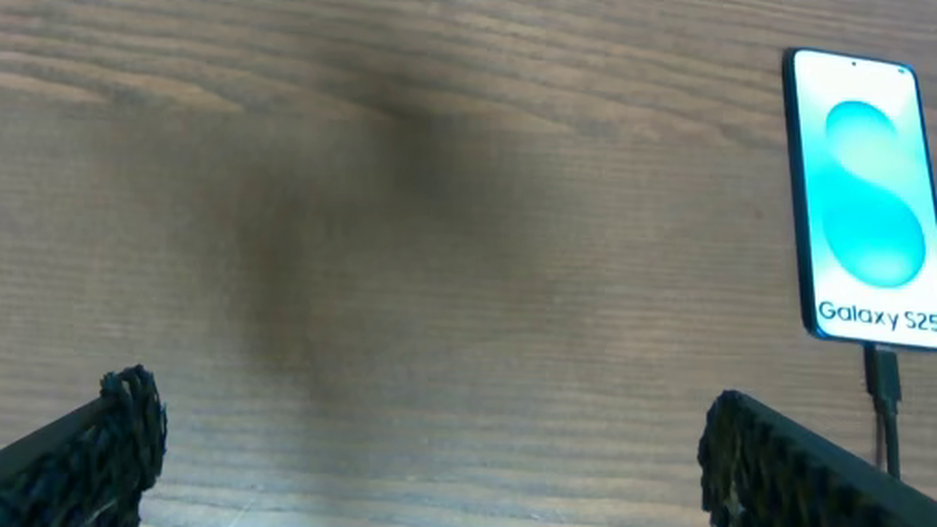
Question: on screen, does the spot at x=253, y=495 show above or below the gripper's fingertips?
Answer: below

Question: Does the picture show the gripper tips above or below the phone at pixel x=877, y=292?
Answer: below

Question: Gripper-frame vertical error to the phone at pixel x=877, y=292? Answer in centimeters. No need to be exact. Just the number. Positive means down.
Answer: 9

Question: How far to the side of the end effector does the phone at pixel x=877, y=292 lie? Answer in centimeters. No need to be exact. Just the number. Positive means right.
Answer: 22

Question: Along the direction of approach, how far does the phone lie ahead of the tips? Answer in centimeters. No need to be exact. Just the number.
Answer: 18

